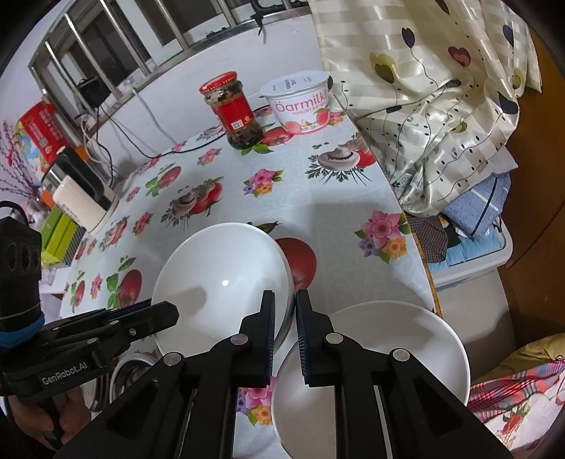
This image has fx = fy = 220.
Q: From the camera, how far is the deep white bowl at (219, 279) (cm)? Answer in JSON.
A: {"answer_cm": 17.5}
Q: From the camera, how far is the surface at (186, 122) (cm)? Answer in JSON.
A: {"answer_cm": 54.5}
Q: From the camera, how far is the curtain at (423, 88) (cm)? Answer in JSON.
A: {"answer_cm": 26.6}
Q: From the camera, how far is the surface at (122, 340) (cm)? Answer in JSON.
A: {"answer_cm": 9.6}
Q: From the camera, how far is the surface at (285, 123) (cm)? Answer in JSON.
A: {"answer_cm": 31.8}
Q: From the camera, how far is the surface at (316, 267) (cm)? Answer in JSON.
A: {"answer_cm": 19.7}
